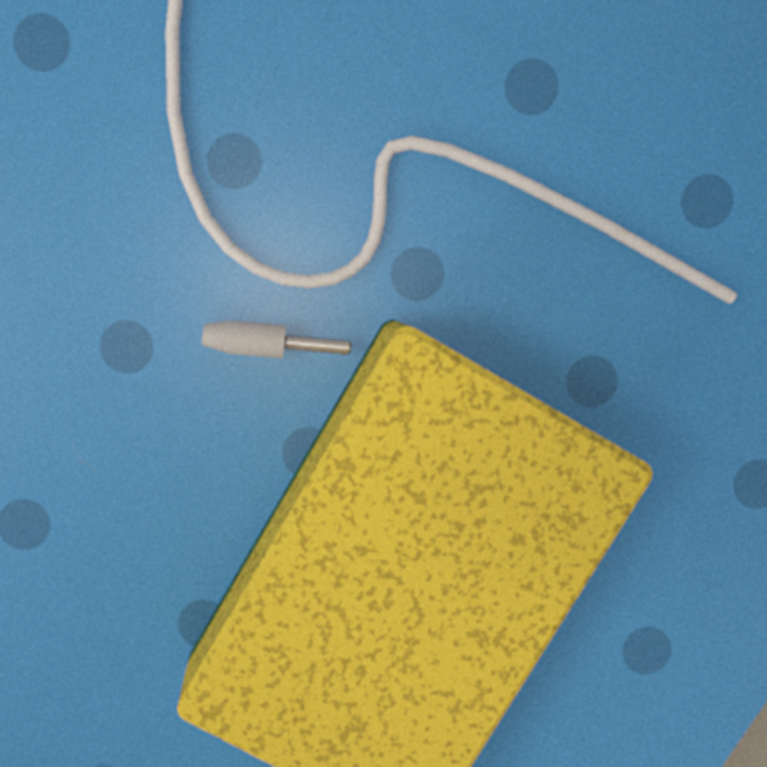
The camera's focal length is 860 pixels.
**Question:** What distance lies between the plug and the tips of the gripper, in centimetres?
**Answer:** 13.5 cm

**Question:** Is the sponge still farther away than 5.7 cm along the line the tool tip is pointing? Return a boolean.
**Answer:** true

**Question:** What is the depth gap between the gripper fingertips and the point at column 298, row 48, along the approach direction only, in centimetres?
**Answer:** 13.7 cm

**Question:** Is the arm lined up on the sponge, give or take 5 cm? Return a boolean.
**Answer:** true

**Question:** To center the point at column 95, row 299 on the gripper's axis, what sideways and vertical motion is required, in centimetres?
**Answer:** 6.6 cm left; 4.9 cm up

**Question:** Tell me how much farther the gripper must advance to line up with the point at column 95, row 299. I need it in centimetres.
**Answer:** 13.6 cm

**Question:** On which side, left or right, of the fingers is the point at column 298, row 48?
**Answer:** left

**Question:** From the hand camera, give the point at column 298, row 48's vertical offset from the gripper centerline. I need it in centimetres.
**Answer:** 11.4 cm up

